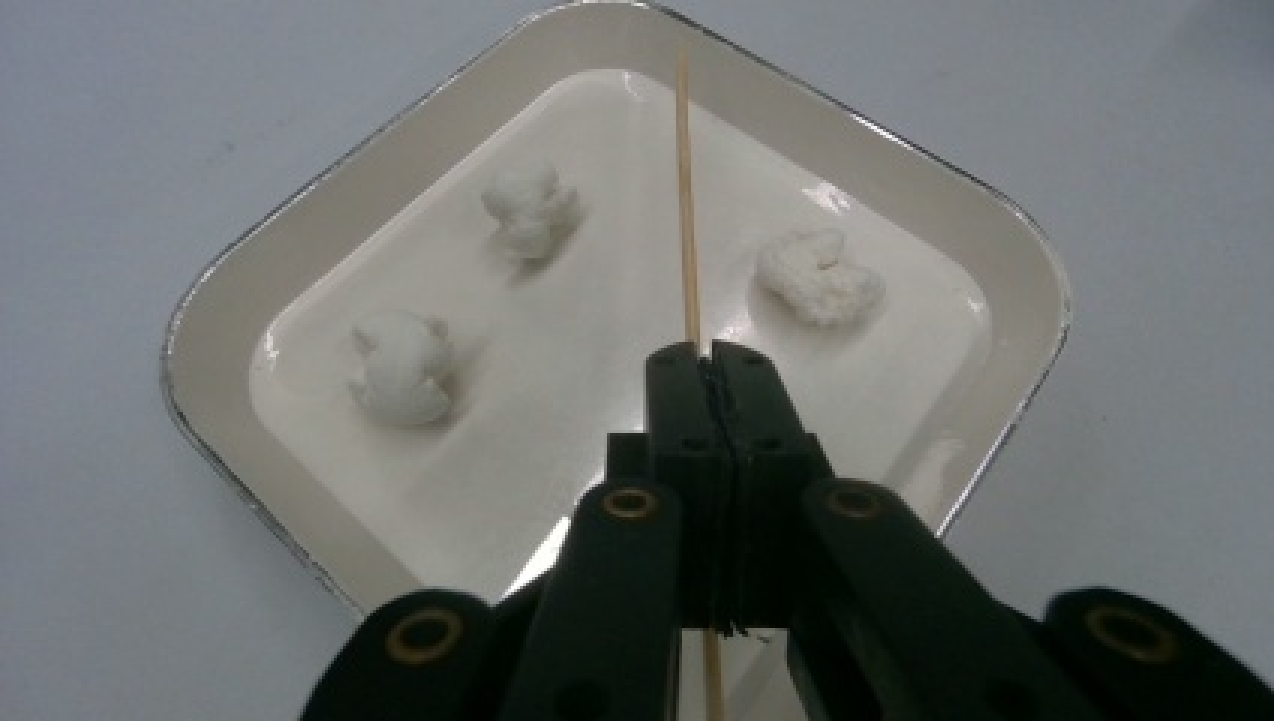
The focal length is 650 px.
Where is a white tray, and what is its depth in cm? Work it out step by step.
Location: (428, 506)
Endpoints: (168, 359), (1032, 225)
Size in the image = √((1032 − 168)² + (359 − 225)²) = 874 px
Physical size ≈ 18.5 cm
Depth = focal length × physical size ÷ size in the image = 650 × 18.5 ÷ 874 = 13.8 cm
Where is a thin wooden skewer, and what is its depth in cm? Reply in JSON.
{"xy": [713, 686], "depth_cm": 11.9}
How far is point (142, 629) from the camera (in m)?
0.128
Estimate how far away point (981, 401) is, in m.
0.140
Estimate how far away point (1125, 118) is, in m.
0.179
